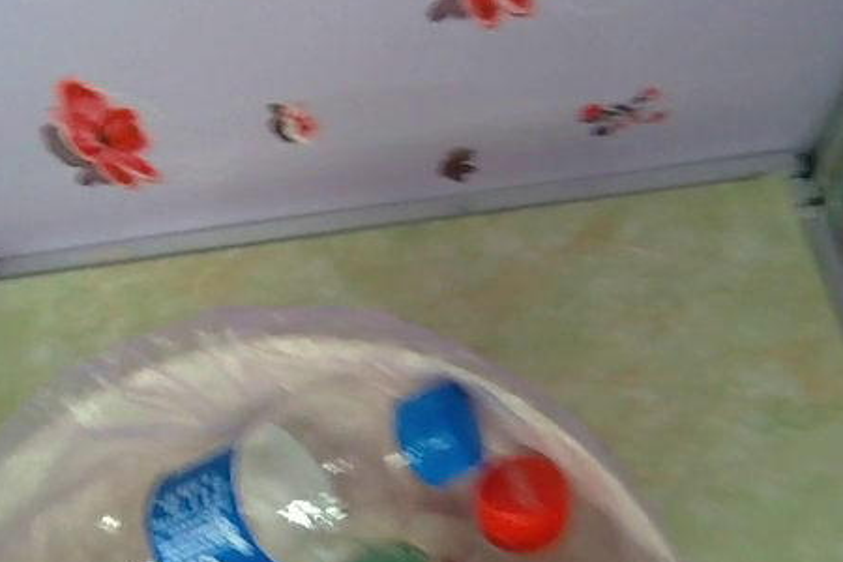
Operator: Width across the red cap near [523, 501], please. [inches]
Robot: Roughly 1.2 inches.
Operator: Give me the width of the blue cap near [439, 433], please. [inches]
Robot: Roughly 1.1 inches.
Operator: Camera-to-blue cap near [439, 433] range? [inches]
Robot: Roughly 9.0 inches.
Operator: How far is the red cap near [523, 501] located from the blue-labelled bottle near [231, 525]? [inches]
Robot: Roughly 3.7 inches.
Operator: Guess how far the red cap near [523, 501] is from the lens. [inches]
Robot: Roughly 8.8 inches.
